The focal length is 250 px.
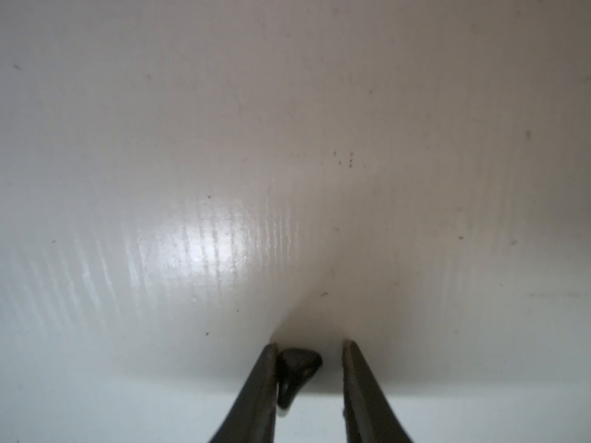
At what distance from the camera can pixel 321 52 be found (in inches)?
2.70

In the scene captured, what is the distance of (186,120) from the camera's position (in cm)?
7.4

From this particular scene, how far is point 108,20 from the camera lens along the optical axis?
0.07 metres

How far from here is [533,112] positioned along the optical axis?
70 mm

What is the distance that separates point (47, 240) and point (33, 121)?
35mm

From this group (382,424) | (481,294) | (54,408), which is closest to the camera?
(382,424)

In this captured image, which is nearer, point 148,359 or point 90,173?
point 90,173

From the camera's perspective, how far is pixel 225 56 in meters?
0.07

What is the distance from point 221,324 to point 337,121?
0.08 m

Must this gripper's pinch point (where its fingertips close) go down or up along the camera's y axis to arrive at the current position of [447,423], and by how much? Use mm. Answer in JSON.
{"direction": "down", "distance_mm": 31}

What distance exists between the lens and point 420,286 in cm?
8.7

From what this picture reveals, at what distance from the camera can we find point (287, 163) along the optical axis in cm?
7.7

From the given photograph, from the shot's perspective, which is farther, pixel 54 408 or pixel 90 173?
pixel 54 408

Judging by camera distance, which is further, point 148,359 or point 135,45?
point 148,359

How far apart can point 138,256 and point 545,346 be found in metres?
0.15

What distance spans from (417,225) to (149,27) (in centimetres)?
9.6

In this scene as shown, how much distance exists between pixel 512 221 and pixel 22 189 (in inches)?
6.21

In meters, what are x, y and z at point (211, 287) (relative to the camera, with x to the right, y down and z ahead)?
(-0.030, 0.022, 0.091)

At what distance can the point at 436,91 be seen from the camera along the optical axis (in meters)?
0.07

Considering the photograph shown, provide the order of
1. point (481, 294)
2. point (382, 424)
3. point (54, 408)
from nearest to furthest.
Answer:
point (382, 424) → point (481, 294) → point (54, 408)

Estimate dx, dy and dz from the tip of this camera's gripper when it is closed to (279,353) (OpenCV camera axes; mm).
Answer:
(-11, -1, 1)

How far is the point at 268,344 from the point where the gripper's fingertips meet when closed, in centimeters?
1.6

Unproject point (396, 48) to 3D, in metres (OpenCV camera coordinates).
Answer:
(0.028, -0.045, 0.067)

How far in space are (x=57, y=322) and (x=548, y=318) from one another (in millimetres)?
180

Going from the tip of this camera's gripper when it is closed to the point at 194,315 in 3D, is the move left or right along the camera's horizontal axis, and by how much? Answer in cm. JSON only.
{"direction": "left", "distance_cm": 4.3}

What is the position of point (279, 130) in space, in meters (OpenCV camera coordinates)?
(-0.004, -0.026, 0.075)

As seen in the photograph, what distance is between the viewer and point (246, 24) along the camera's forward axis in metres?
0.07
